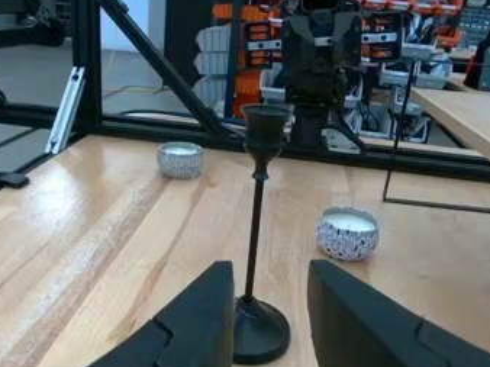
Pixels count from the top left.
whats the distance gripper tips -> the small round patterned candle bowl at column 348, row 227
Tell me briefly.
35.9 centimetres.
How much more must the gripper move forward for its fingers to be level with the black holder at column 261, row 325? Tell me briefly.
Roughly 19.4 centimetres ahead of the tips.
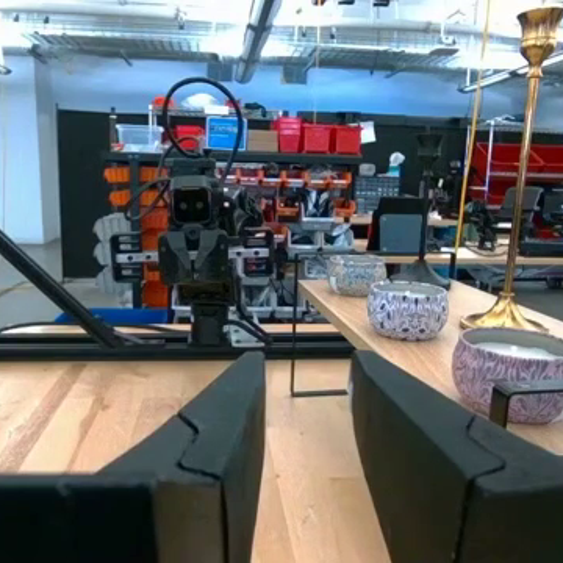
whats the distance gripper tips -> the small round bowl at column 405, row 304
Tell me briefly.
28.1 centimetres.
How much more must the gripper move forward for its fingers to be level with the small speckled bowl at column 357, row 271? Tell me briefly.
Roughly 39.0 centimetres ahead of the tips.
